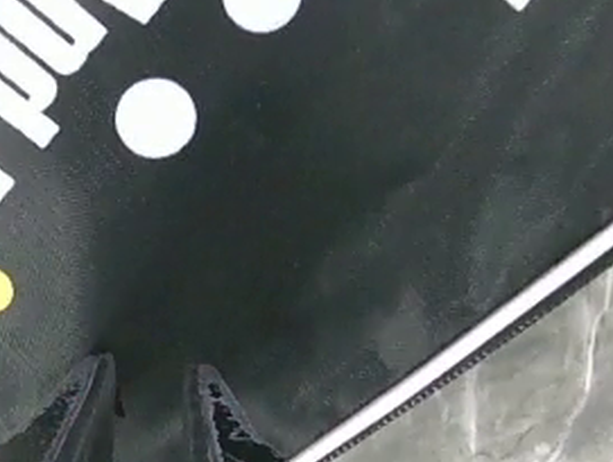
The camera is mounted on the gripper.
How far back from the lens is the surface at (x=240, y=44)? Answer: 13cm.
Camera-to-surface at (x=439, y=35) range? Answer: 13cm.
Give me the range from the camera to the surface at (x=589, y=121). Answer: 14cm.
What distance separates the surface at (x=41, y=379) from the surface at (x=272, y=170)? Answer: 6cm.
